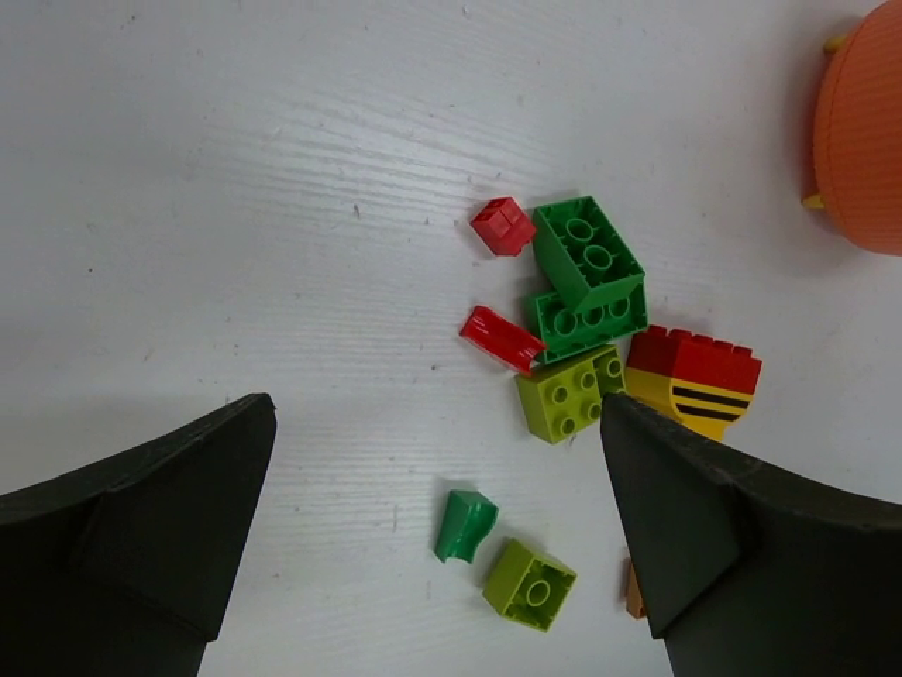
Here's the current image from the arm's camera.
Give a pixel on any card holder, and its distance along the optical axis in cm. No card holder visible.
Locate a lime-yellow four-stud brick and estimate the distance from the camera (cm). <567, 394>, 24.8 cm
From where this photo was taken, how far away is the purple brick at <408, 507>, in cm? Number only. Not in this picture.
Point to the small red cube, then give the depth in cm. <503, 227>, 23.0 cm
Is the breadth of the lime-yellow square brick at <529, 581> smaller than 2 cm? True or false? False.
